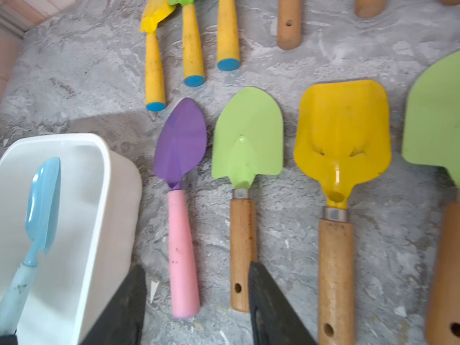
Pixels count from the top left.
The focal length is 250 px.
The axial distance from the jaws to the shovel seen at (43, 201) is 130 millimeters.
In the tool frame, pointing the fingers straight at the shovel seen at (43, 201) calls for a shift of 155 millimeters to the left and 76 millimeters down.
